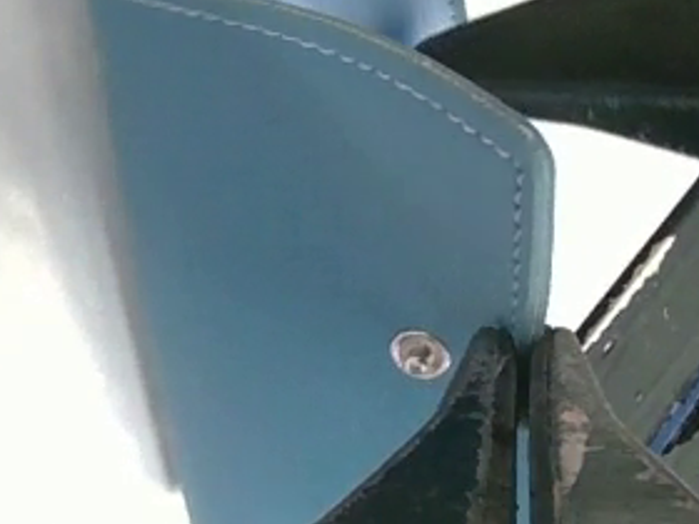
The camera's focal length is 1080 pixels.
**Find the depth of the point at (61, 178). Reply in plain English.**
From the lens, the point at (61, 178) is about 17.5 centimetres away.

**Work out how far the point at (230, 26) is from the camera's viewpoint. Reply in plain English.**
The point at (230, 26) has a depth from the camera of 14.3 centimetres.

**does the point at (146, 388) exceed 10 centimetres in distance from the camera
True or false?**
true

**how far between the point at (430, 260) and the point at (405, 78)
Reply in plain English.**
In the real scene, the point at (430, 260) and the point at (405, 78) are separated by 2.4 centimetres, point to point.

